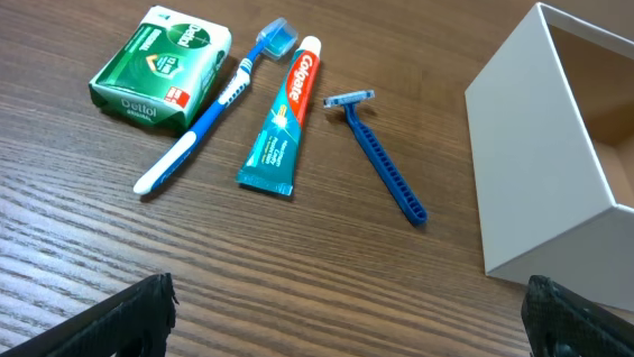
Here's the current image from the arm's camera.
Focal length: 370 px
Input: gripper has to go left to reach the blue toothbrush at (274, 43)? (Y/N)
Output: Y.
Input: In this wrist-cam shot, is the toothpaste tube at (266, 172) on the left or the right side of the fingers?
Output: It's left for the toothpaste tube at (266, 172).
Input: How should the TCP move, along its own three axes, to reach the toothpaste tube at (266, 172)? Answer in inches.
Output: Go 2.1 in to the left, 1.3 in down and 5.2 in forward.
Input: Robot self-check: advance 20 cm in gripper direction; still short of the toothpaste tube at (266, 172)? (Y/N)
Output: N.
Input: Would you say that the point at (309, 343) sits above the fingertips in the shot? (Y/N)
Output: N.
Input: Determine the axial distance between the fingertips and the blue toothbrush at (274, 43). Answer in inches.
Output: 9.3 in from the fingertips.
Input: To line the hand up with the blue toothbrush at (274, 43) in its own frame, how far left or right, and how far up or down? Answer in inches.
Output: The sideways and vertical offset from the gripper's axis to the blue toothbrush at (274, 43) is 2.5 in to the left and 1.2 in up.
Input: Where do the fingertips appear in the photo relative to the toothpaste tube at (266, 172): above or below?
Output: In the photo, the fingertips are below the toothpaste tube at (266, 172).
